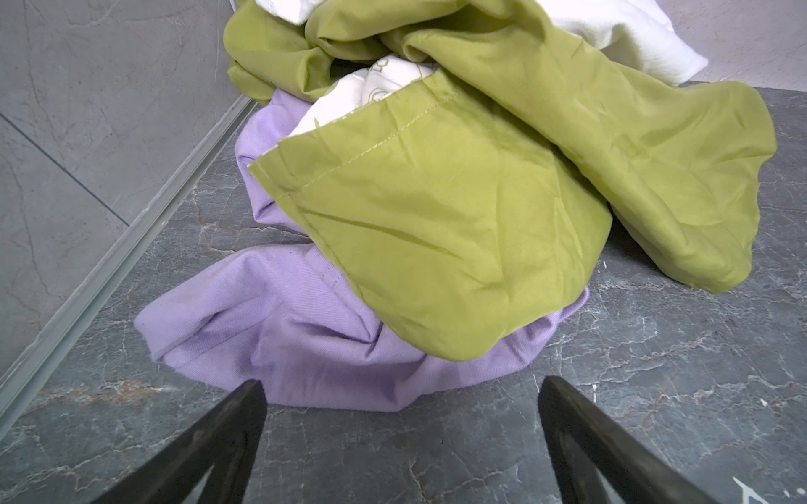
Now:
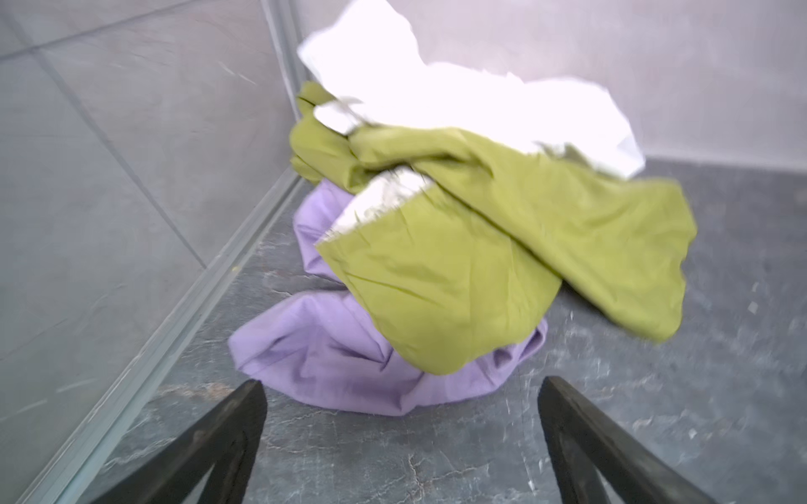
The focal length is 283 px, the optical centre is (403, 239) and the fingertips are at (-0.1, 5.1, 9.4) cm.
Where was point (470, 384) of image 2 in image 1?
[491, 362]
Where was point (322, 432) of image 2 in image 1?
[285, 439]
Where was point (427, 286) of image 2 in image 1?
[434, 226]
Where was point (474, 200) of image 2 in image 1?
[504, 89]
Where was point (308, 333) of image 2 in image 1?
[260, 305]
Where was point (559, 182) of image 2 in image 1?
[609, 78]
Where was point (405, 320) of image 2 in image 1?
[402, 280]
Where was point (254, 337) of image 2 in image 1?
[172, 315]
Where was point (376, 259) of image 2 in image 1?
[351, 185]
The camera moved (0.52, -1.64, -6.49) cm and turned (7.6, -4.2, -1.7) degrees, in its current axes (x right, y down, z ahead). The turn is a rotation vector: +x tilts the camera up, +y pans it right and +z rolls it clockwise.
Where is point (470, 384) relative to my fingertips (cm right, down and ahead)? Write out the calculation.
Same point in image 1: (491, 362)
Lens distortion: small
Without the rotation = (491, 362) rotated by (-7.6, 4.2, 1.7) degrees = (517, 417)
Parallax in x = 517 - 470 = 47 px
Pixels from centre = 517 - 403 = 114 px
Depth = (focal length × move right - pixels from centre × move ahead) / parallax = (283 × 0.52 - 114 × (-6.49)) / 47 = (147.16 - (-739.86)) / 47 = 887.02 / 47 = 18.9 cm
Right of the camera ≈ 4.5 cm
Down from the camera ≈ 9.1 cm
Offset = (right, down, depth) - fingertips = (4.5, 9.1, 18.9) - (-0.1, 5.1, 9.4) = (4.6, 4.0, 9.5) cm
Is that point where the fingertips would close? no
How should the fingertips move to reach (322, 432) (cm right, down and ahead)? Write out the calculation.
Same point in image 1: (285, 439)
Lens distortion: small
Without the rotation = (285, 439) rotated by (-7.6, 4.2, 1.7) degrees = (290, 490)
Parallax in y = 490 - 432 = 58 px
Pixels from centre = 490 - 239 = 251 px
Depth = (focal length × move down - pixels from centre × move ahead) / parallax = (283 × (-1.64) - 251 × (-6.49)) / 58 = (-464.12 - (-1628.99)) / 58 = 1164.87 / 58 = 20.1 cm
Right of the camera ≈ -5.8 cm
Down from the camera ≈ 12.8 cm
Offset = (right, down, depth) - fingertips = (-5.8, 12.8, 20.1) - (-0.1, 5.1, 9.4) = (-5.7, 7.7, 10.7) cm
Is that point where the fingertips would close? no
